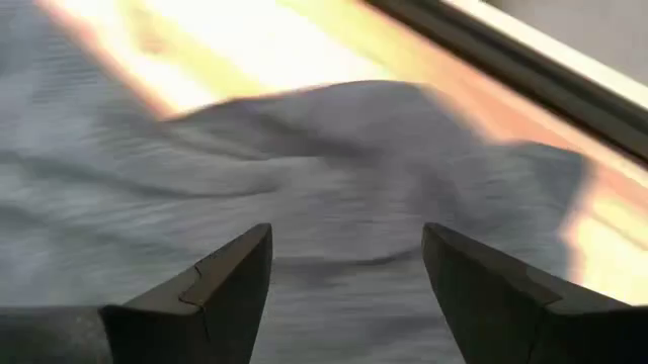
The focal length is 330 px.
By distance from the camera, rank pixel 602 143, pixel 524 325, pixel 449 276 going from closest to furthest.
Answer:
pixel 524 325 < pixel 449 276 < pixel 602 143

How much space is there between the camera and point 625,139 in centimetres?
18.5

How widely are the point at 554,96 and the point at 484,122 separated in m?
0.04

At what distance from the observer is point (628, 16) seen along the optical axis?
200mm

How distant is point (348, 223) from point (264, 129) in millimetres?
98

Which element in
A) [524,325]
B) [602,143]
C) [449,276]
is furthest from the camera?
[602,143]

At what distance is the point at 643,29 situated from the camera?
7.76 inches

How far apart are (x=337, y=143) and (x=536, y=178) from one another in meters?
0.13

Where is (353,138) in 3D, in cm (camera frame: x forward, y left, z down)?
(23.3, -2.2, -3.2)

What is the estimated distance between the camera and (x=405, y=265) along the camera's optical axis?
0.21 m

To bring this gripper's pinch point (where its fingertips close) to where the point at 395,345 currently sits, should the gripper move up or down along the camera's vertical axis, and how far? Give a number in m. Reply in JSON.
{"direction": "down", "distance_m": 0.083}

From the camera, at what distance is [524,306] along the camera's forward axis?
62 millimetres

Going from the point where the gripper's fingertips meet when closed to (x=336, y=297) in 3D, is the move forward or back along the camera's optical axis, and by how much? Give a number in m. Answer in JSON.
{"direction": "forward", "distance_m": 0.109}

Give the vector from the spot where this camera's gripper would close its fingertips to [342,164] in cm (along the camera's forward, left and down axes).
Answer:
(12.6, -0.4, -3.2)

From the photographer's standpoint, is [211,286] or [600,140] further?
[600,140]

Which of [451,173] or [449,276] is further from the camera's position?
[451,173]

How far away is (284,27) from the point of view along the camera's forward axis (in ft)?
0.89

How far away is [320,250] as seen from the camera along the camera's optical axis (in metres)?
0.23

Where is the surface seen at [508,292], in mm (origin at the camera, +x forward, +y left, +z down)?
(66, -38, 22)

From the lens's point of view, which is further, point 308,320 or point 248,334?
point 308,320

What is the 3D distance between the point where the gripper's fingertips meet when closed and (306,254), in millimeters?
125

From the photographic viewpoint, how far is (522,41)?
0.21 m

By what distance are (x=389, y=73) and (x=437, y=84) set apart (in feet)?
0.12

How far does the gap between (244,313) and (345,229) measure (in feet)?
0.51

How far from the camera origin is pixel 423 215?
0.21m

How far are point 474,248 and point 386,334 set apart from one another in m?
0.15

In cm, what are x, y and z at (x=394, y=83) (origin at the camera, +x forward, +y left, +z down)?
(23.3, -5.1, -7.1)
